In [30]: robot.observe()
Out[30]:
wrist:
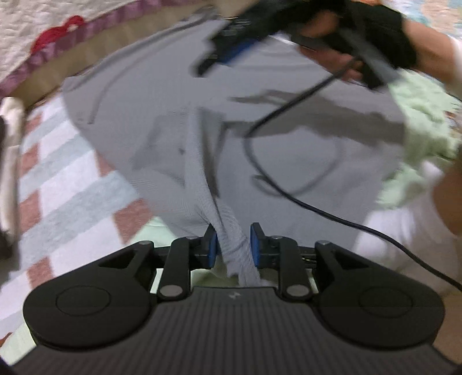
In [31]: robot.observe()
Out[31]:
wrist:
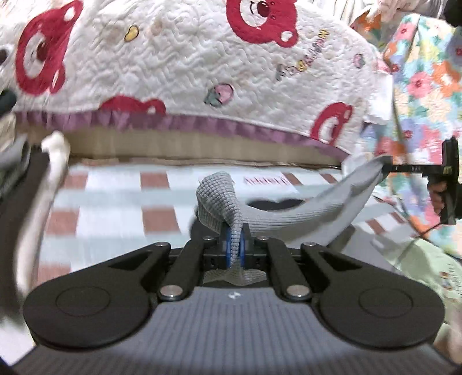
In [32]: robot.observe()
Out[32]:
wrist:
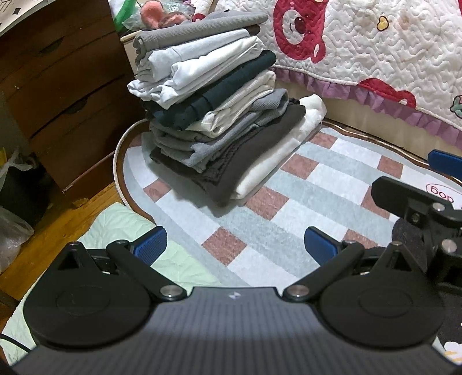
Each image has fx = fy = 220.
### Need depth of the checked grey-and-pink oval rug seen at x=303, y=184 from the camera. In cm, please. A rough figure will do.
Looks like 45 cm.

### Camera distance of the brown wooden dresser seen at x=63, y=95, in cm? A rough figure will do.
Maybe 39 cm.

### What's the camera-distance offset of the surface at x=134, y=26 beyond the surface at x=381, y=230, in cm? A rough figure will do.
About 24 cm.

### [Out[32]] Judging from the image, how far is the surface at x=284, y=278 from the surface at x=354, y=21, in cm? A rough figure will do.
roughly 59 cm

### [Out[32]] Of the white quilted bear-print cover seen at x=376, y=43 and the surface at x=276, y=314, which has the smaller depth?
Should be the surface at x=276, y=314.

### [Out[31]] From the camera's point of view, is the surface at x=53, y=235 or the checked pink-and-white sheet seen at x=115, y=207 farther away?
The checked pink-and-white sheet seen at x=115, y=207, by depth.

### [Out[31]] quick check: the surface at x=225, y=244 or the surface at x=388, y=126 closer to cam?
The surface at x=225, y=244, by the look of it.

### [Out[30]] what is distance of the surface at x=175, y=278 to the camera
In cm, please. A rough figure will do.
7 cm from the camera.

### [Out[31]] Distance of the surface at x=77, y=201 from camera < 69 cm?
yes

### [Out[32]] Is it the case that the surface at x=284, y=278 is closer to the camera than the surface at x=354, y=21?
yes

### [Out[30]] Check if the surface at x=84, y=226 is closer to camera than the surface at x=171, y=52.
yes

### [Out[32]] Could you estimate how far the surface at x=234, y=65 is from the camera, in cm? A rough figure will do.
Maybe 36 cm.

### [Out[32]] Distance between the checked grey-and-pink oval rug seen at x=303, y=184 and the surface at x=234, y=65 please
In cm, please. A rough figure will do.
I'd say 28 cm.

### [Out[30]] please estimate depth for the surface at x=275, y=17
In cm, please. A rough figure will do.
Maybe 16 cm.

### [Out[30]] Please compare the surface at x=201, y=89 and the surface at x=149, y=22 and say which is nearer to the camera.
The surface at x=201, y=89 is nearer the lens.

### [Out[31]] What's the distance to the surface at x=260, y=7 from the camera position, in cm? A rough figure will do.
44 cm.

